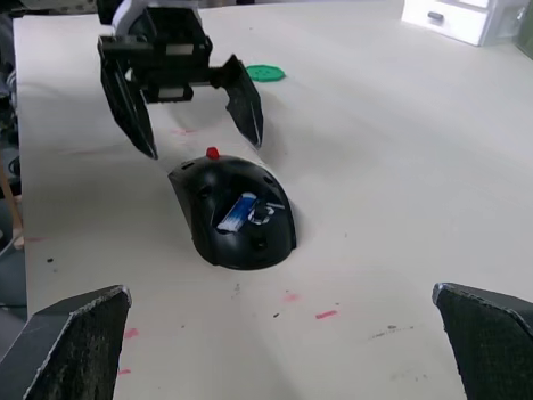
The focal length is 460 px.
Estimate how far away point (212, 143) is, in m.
0.389
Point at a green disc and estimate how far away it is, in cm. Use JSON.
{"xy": [261, 73], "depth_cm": 52.6}
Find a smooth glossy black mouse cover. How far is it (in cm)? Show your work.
Pixel: (236, 207)
Opposite edges: (189, 227), (284, 191)
Size in the image = sqrt((284 - 189)^2 + (227 - 191)^2) = 102 px
True size: about 6.3 cm
Depth = focal length * true size / size in the image = 460 * 6.3 / 102 = 28.4 cm
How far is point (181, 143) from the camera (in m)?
0.387
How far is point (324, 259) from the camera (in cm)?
27.6
